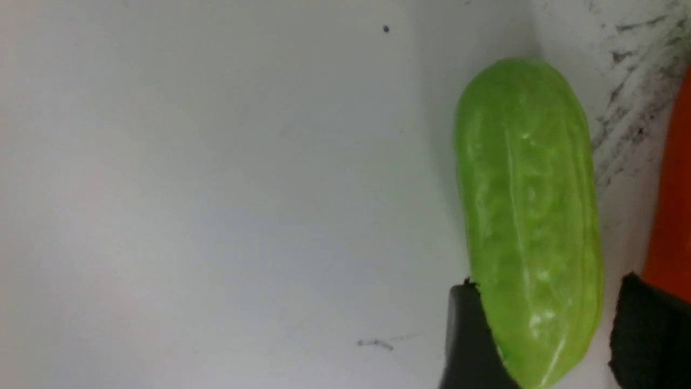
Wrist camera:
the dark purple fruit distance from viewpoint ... Not in view
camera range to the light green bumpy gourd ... 17cm
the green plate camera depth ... Green plate not found
